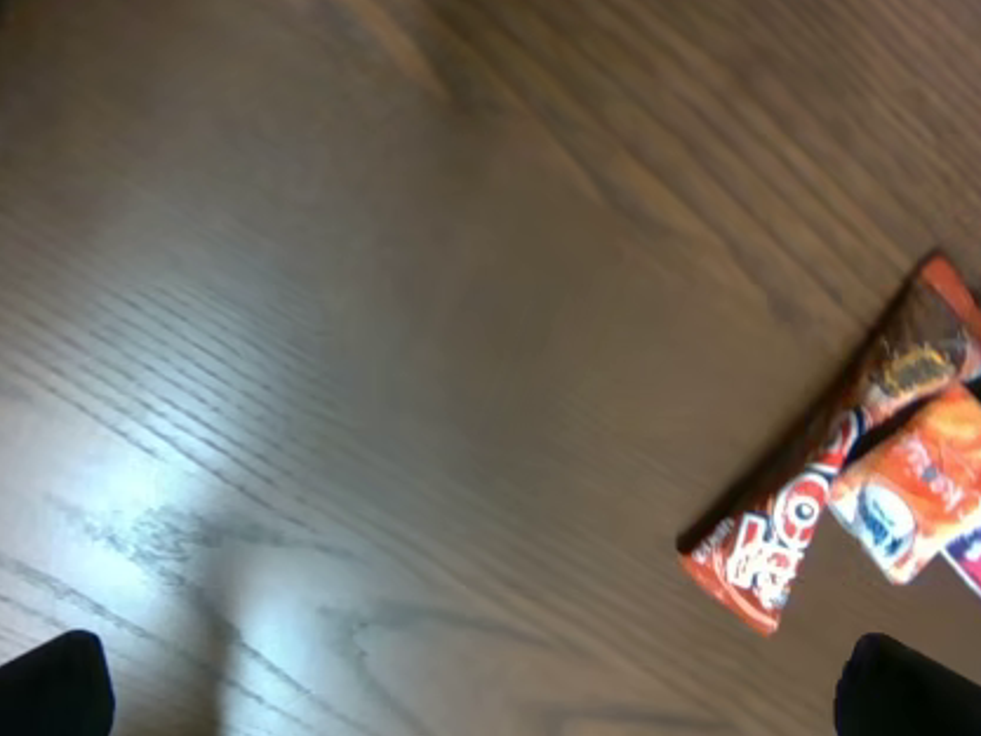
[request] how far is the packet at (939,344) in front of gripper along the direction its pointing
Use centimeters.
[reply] Around 22.6 centimeters forward.
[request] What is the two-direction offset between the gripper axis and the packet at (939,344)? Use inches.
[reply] In the gripper's own frame, pointing the fingers straight at the packet at (939,344) calls for a shift of 7.7 inches to the right and 1.7 inches down.
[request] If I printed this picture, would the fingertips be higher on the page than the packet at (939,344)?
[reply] No.
